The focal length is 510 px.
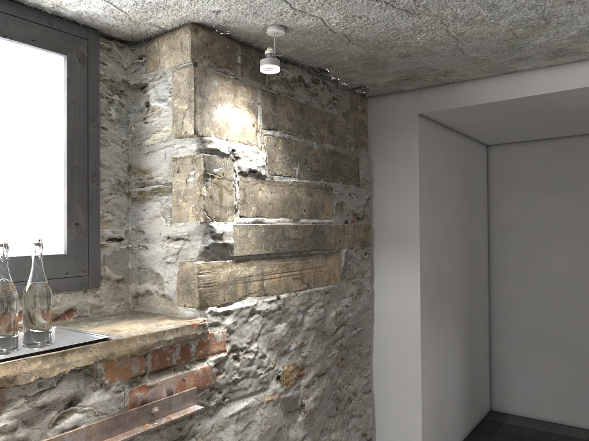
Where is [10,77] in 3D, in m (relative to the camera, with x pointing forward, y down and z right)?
(1.68, -0.47, -0.94)

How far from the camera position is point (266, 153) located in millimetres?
2142

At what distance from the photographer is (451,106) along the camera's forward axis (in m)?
2.67

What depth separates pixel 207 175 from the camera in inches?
73.4

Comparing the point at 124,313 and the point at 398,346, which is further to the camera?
the point at 398,346

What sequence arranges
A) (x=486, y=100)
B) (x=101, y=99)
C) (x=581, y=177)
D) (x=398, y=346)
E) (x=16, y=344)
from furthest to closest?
(x=581, y=177), (x=398, y=346), (x=486, y=100), (x=101, y=99), (x=16, y=344)

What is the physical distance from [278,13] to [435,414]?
2.32 meters

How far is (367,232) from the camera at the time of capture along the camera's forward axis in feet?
9.34

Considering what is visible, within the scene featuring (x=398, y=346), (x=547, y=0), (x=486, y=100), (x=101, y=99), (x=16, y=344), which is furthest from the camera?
(x=398, y=346)

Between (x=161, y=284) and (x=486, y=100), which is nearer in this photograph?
(x=161, y=284)

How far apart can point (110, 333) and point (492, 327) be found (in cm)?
309

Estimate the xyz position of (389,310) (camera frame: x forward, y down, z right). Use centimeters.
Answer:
(287, 51, 53)

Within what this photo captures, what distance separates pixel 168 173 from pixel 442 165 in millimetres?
1779

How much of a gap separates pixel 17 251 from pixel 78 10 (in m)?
0.84

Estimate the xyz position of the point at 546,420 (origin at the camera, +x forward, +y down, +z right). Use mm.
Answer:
(3636, 1429, 1798)

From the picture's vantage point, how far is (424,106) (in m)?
2.76

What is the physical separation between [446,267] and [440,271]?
0.33 feet

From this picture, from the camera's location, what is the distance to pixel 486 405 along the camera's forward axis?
12.4 ft

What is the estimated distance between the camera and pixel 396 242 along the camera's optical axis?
9.35ft

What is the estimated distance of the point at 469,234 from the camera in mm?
3488

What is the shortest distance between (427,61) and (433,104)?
0.44 metres

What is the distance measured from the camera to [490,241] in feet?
12.7

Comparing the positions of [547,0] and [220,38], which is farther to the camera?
[220,38]
